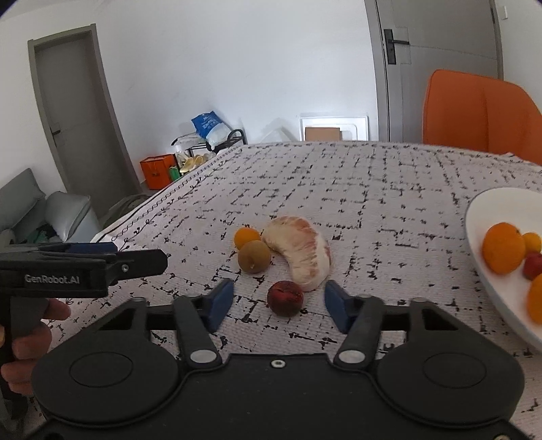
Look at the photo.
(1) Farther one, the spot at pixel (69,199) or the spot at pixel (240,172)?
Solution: spot at pixel (69,199)
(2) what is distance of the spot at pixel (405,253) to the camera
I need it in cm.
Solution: 19.6
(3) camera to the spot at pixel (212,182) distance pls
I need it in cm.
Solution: 39.5
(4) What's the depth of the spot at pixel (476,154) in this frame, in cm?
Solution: 33.6
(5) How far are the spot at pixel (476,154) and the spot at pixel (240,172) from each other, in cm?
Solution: 42.2
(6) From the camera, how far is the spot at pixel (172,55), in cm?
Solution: 163.2
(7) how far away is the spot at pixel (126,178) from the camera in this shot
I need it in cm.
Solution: 232.3
